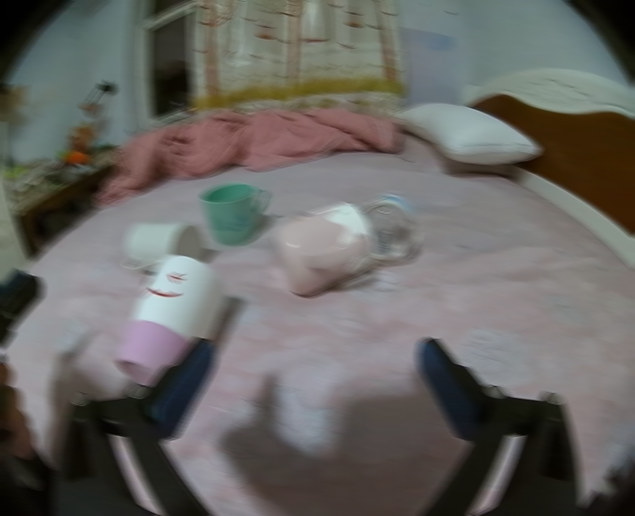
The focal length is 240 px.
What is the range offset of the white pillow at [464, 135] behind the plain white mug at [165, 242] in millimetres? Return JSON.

{"result_mm": 304}

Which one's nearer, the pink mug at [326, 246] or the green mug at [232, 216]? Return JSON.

{"result": "pink mug"}

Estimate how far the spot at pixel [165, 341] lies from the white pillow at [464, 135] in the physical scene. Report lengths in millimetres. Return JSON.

{"result_mm": 862}

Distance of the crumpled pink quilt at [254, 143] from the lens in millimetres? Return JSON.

{"result_mm": 981}

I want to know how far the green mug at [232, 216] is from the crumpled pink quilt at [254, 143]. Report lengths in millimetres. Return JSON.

{"result_mm": 795}

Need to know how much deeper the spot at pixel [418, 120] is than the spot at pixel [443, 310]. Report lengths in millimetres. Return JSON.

{"result_mm": 593}

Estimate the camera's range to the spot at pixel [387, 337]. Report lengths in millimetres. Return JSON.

{"result_mm": 197}

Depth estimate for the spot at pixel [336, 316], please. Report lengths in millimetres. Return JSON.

{"result_mm": 224}

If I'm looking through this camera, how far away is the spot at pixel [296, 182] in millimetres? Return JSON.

{"result_mm": 678}

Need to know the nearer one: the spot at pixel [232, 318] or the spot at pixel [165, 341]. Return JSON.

{"result": "spot at pixel [165, 341]"}

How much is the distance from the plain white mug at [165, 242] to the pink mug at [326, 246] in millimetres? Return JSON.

{"result_mm": 215}

